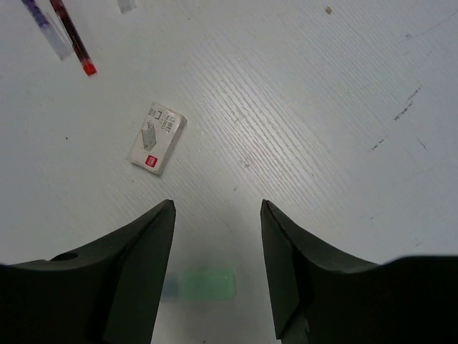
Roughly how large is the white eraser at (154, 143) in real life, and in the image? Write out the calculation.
Actual size ≈ 5.2 cm
Edges: (143, 167), (170, 110)
Apparent size = sqrt((170 - 143)^2 + (167 - 110)^2) = 63 px
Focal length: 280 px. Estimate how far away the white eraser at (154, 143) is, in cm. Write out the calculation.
Distance = focal length * actual size / apparent size = 280 * 5.2 / 63 = 23.1 cm
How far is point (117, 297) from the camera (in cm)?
7.5
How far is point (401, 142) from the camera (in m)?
0.24
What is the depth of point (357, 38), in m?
0.25
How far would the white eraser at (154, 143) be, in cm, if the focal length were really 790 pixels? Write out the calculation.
Distance = focal length * actual size / apparent size = 790 * 5.2 / 63 = 65.2 cm
